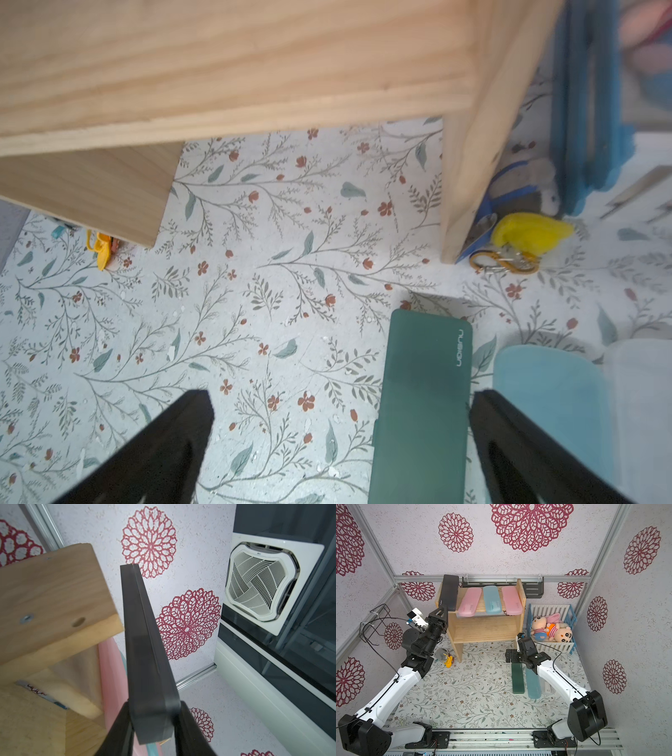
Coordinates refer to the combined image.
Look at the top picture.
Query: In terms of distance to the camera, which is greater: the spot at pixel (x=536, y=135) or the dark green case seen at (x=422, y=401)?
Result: The spot at pixel (x=536, y=135).
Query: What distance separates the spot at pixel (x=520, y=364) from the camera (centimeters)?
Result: 22.7 cm.
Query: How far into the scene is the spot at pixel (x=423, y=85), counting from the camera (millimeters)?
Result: 86 mm.
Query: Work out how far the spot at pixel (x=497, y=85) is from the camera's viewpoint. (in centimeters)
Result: 7.8 cm.
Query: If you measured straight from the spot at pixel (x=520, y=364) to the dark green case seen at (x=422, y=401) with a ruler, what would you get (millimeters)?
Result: 85 mm.
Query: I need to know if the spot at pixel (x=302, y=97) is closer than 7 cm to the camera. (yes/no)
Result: No.
